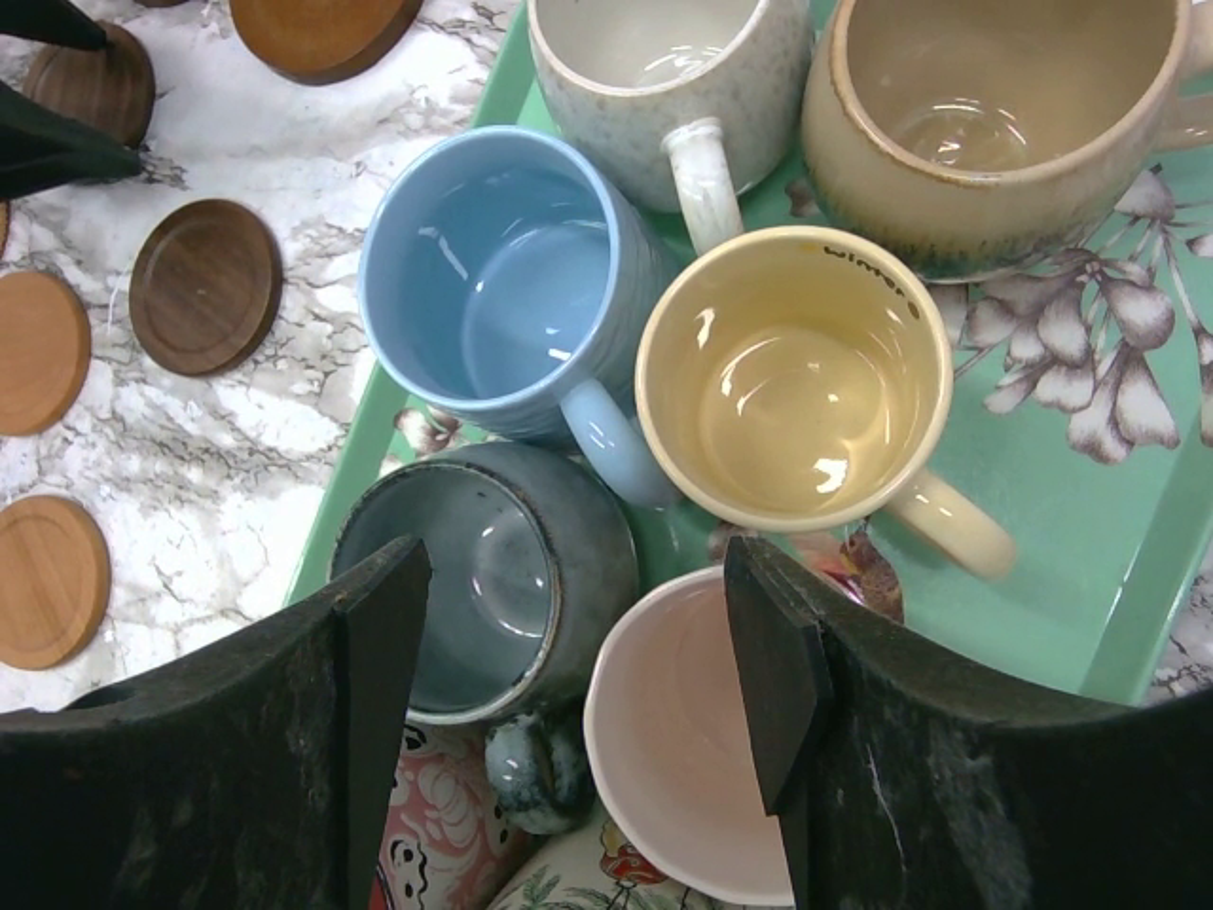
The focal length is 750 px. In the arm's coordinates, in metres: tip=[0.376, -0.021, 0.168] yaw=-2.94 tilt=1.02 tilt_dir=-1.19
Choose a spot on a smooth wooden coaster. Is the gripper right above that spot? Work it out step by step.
Smooth wooden coaster: pixel (52, 545)
Going straight down, the gripper lands at: (693, 548)
Gap right in the image ≈ -0.335 m
Gap up in the image ≈ 0.003 m
Image right, in the arm's axes = (cos(yaw), sin(yaw)) = (cos(-2.94), sin(-2.94)) = (-0.980, -0.200)
Image up, in the arm's axes = (-sin(yaw), cos(yaw)) = (0.200, -0.980)
Move = gap right · image right + gap up · image up = -0.335 · (-0.980, -0.200) + 0.003 · (0.200, -0.980) = (0.329, 0.064) m
Target = tip + move = (0.376, -0.021) + (0.329, 0.064) = (0.705, 0.043) m
Length of the move = √(0.329² + 0.064²) = 0.335 m
Lined up (within 0.02 m)? 0.335 ≥ 0.02, so no
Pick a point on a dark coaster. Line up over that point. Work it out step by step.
Dark coaster: pixel (209, 266)
Going straight down, the gripper lands at: (693, 548)
Gap right in the image ≈ -0.239 m
Gap up in the image ≈ 0.140 m
Image right, in the arm's axes = (cos(yaw), sin(yaw)) = (cos(-2.94), sin(-2.94)) = (-0.980, -0.200)
Image up, in the arm's axes = (-sin(yaw), cos(yaw)) = (0.200, -0.980)
Move = gap right · image right + gap up · image up = -0.239 · (-0.980, -0.200) + 0.140 · (0.200, -0.980) = (0.262, -0.089) m
Target = tip + move = (0.376, -0.021) + (0.262, -0.089) = (0.638, -0.110) m
Length of the move = √(0.262² + (-0.089)²) = 0.277 m
Lined up already (within 0.02 m)? 0.277 ≥ 0.02, so no
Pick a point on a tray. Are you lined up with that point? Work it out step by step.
Tray: pixel (1092, 469)
Going straight down, the gripper lands at: (693, 548)
Gap right in the image ≈ 0.141 m
Gap up in the image ≈ 0.027 m
Image right, in the arm's axes = (cos(yaw), sin(yaw)) = (cos(-2.94), sin(-2.94)) = (-0.980, -0.200)
Image up, in the arm's axes = (-sin(yaw), cos(yaw)) = (0.200, -0.980)
Move = gap right · image right + gap up · image up = 0.141 · (-0.980, -0.200) + 0.027 · (0.200, -0.980) = (-0.133, -0.055) m
Target = tip + move = (0.376, -0.021) + (-0.133, -0.055) = (0.243, -0.076) m
Length of the move = √((-0.133)² + (-0.055)²) = 0.144 m
Lined up (within 0.02 m)? 0.144 ≥ 0.02, so no
